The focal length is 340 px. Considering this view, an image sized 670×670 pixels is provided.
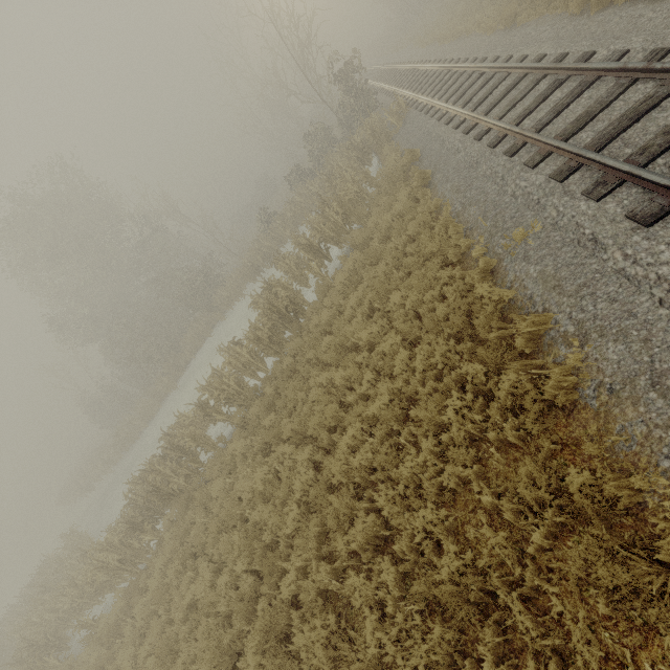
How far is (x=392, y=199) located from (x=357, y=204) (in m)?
2.52

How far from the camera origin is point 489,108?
9.62 metres

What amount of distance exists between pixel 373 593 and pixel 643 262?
19.1ft

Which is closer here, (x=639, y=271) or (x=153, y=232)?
(x=639, y=271)

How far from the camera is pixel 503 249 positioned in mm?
6492

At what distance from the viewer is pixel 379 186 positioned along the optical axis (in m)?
14.0

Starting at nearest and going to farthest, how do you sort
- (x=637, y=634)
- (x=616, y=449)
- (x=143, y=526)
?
(x=637, y=634) → (x=616, y=449) → (x=143, y=526)

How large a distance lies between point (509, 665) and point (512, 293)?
492cm

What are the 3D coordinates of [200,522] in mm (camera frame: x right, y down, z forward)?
(-4185, 5846, 10422)

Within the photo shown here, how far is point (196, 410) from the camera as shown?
44.2 feet

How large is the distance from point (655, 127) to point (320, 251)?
11439 mm

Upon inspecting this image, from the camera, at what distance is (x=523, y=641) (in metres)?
3.65

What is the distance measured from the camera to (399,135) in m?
16.3

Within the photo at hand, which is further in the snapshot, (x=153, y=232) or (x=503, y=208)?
(x=153, y=232)

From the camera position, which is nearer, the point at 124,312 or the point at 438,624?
the point at 438,624

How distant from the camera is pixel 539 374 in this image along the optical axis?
4.55 meters

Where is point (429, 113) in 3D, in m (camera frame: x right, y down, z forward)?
(3.88, -9.08, 13.73)

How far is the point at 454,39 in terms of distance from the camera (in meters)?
18.0

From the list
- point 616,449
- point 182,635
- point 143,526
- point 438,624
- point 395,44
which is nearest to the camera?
point 616,449

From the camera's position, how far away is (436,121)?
12.6m

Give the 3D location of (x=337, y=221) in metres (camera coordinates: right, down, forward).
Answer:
(0.11, -4.83, 14.25)

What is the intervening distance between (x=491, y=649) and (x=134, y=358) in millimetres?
32013

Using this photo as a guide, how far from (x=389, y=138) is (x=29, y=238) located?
28.0 metres
